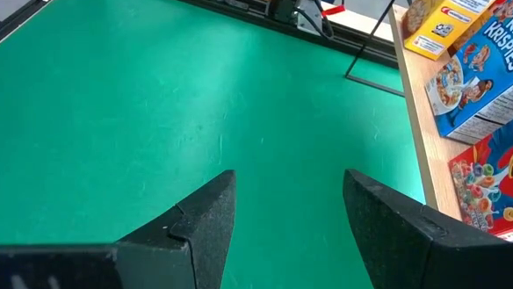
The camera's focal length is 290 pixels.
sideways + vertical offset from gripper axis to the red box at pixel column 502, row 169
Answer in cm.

15.1 centimeters to the right and 3.3 centimeters down

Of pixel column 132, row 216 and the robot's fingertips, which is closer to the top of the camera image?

the robot's fingertips

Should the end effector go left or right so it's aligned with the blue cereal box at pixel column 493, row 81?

right

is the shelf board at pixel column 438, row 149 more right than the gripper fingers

yes

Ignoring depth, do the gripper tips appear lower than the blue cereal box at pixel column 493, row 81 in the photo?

yes

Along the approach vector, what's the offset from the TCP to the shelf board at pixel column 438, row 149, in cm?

about 14.0 centimeters

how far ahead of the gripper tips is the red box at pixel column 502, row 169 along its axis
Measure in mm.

about 80 millimeters

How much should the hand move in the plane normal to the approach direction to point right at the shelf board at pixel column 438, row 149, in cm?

14.2 centimeters to the right and 4.4 centimeters down

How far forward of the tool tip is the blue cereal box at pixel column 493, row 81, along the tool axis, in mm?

about 131 millimeters

